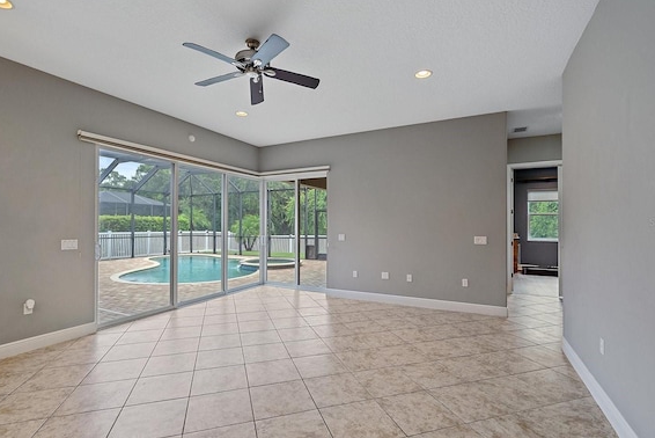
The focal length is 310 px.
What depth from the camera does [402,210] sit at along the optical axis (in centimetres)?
511

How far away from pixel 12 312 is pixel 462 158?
575 centimetres

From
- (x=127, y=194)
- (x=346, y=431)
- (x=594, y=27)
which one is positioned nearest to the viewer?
(x=346, y=431)

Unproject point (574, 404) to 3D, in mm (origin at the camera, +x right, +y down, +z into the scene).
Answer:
(1788, 1346, 2249)

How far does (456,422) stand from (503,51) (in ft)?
10.3

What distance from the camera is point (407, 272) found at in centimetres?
503

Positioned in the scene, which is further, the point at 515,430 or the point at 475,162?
the point at 475,162

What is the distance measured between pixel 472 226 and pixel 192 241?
4.53 m

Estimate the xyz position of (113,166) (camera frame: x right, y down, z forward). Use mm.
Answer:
(-2816, -694, 4021)

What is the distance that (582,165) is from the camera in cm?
261

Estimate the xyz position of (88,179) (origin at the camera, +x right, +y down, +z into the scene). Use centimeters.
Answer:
(-287, -48, 366)

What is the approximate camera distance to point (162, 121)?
14.8ft

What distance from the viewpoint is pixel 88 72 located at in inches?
128

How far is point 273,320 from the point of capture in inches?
165

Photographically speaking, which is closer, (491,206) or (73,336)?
(73,336)

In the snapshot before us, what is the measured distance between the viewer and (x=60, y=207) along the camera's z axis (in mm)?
3401

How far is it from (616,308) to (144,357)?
12.7ft

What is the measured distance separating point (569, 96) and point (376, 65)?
1.90 meters

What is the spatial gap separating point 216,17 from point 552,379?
4.02m

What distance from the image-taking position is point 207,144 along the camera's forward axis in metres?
5.30

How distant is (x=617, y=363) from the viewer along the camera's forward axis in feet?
6.47

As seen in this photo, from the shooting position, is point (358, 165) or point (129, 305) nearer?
point (129, 305)

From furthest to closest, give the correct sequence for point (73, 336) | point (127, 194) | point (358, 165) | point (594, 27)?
point (358, 165) > point (127, 194) > point (73, 336) > point (594, 27)
